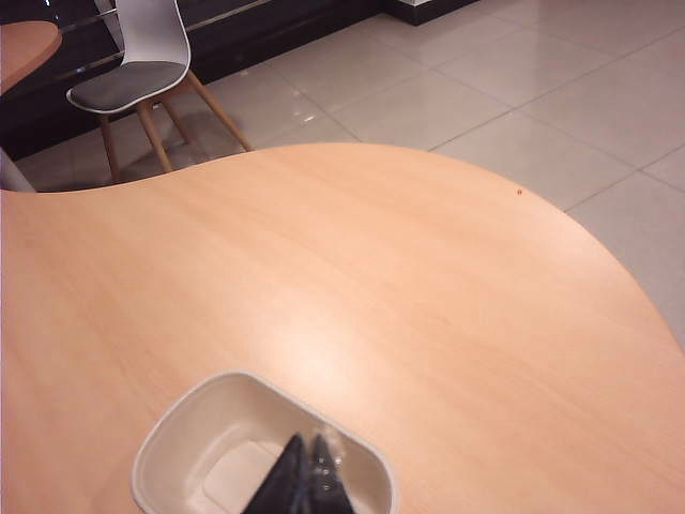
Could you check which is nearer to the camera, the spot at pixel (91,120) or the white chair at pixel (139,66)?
The white chair at pixel (139,66).

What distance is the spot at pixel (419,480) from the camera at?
35 cm.

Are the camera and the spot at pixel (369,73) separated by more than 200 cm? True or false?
True.

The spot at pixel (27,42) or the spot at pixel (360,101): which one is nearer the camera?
The spot at pixel (27,42).

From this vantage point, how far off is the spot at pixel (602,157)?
177 cm.

